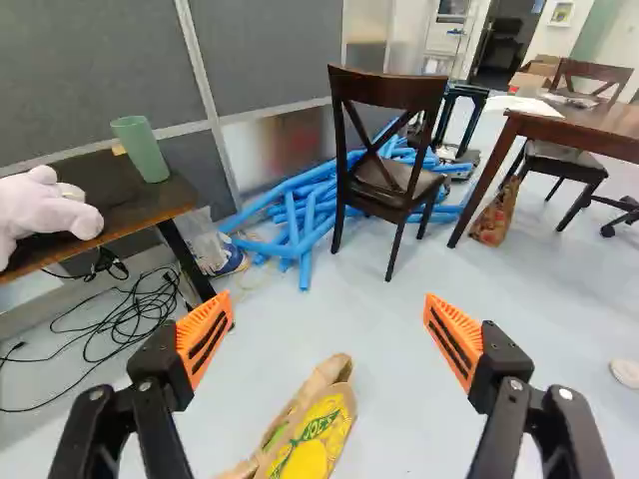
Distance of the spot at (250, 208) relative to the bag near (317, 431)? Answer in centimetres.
120.7 centimetres.
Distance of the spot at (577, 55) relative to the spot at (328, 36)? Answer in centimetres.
679.5 centimetres.
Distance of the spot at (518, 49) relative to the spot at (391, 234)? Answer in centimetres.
687.0 centimetres.
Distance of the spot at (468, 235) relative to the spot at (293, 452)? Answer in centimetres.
156.7 centimetres.
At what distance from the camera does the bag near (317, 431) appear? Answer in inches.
26.2 inches.
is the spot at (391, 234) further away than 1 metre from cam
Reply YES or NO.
YES.
